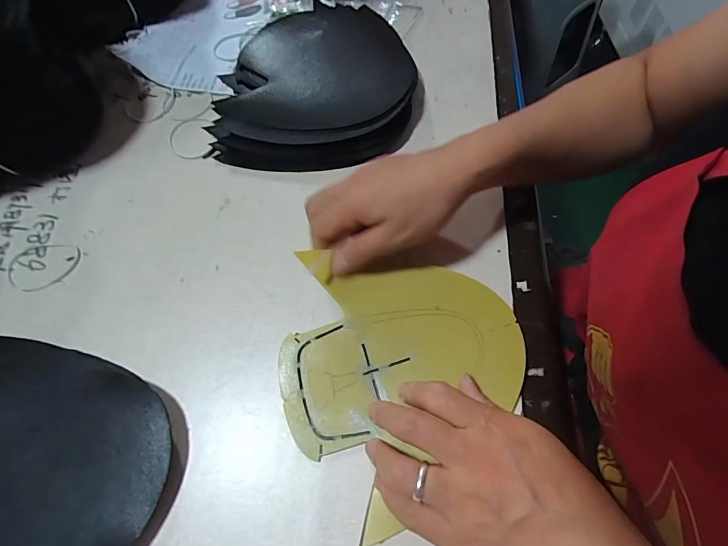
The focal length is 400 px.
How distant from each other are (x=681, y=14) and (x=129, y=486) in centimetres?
159.6

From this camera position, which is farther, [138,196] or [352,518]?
[138,196]

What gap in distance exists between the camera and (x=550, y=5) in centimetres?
94.4

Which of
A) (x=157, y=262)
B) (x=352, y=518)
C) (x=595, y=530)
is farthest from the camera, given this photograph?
(x=157, y=262)

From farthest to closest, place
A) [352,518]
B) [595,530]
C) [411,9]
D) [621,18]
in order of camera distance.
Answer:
[621,18], [411,9], [352,518], [595,530]

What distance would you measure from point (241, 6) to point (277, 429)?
489 millimetres

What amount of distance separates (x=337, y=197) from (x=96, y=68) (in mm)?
368

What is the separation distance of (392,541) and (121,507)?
176 millimetres

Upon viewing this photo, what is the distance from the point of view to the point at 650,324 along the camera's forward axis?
16.4 centimetres

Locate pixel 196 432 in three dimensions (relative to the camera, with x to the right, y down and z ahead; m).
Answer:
(-0.117, 0.113, 0.294)

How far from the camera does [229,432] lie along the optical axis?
0.292m

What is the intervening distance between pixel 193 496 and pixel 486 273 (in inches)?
10.42

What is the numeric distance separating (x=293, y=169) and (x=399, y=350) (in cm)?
20.1

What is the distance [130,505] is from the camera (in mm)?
274

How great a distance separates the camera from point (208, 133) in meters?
0.400

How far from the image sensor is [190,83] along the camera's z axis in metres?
0.445

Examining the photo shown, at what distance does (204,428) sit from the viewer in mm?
295

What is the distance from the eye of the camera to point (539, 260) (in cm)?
33.5

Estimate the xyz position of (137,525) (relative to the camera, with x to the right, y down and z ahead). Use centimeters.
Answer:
(-14.3, 16.1, 27.0)

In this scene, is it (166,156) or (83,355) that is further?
(166,156)

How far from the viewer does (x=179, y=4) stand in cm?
50.0

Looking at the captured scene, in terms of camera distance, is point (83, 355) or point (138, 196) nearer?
point (83, 355)

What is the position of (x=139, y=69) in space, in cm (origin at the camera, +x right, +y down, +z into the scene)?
(-24.2, -22.2, 44.7)
